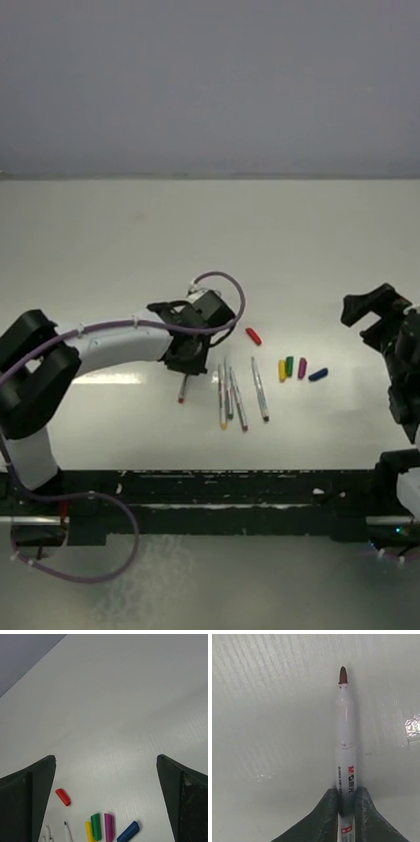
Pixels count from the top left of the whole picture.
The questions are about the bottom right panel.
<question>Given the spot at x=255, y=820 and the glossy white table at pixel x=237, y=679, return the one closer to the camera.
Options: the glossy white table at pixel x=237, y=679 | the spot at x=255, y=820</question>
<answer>the glossy white table at pixel x=237, y=679</answer>
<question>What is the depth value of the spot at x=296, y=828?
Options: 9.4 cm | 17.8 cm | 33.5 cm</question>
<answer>9.4 cm</answer>
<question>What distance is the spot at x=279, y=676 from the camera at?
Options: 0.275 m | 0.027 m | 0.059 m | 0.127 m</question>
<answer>0.127 m</answer>
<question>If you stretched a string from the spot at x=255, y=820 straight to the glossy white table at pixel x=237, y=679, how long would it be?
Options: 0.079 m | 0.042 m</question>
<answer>0.079 m</answer>
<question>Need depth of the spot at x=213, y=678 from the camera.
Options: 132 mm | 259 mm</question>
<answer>132 mm</answer>
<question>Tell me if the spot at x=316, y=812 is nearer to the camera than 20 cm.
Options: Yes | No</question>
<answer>Yes</answer>
